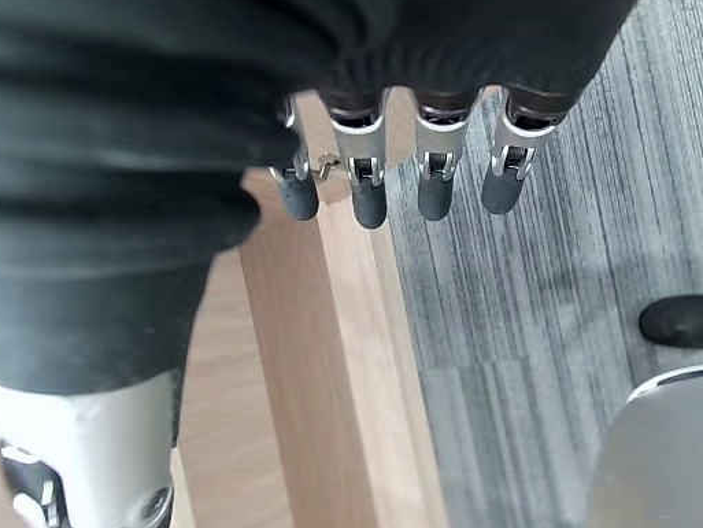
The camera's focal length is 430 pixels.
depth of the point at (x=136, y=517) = 6.2cm
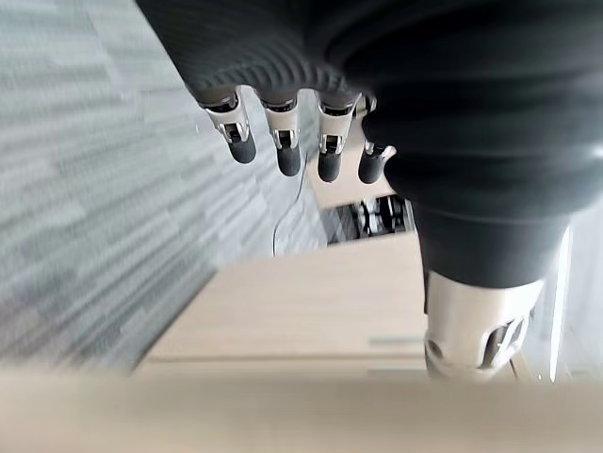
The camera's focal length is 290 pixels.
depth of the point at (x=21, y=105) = 59.9cm
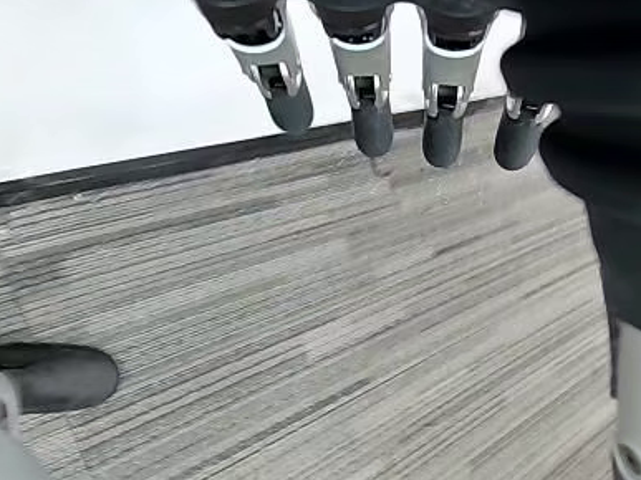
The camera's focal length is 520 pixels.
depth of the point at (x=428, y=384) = 73.7cm
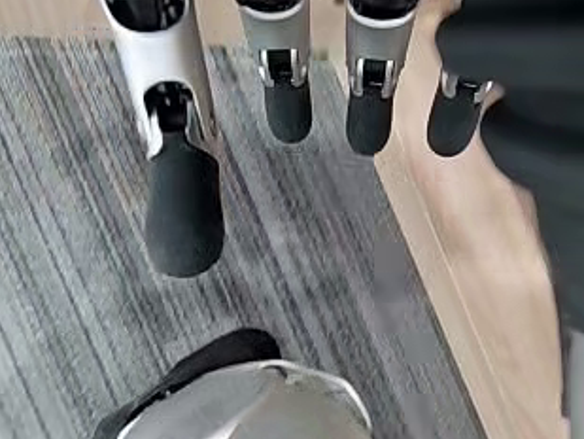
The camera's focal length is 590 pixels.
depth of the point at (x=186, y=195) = 11.6cm
